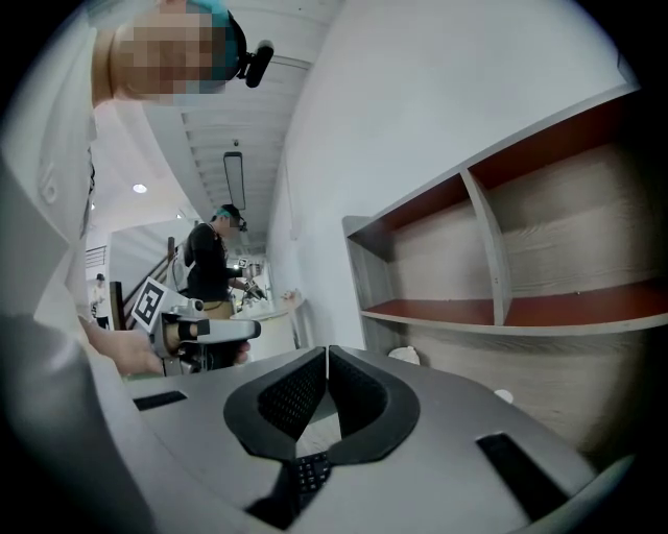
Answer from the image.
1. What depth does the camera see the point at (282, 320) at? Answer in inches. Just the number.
41.3
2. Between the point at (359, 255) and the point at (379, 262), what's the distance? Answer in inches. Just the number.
3.1
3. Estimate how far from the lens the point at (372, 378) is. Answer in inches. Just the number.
2.5
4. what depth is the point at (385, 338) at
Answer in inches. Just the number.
17.8
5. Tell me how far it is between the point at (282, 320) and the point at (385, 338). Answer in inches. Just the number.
32.0
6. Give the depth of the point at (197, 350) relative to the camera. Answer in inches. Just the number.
6.5
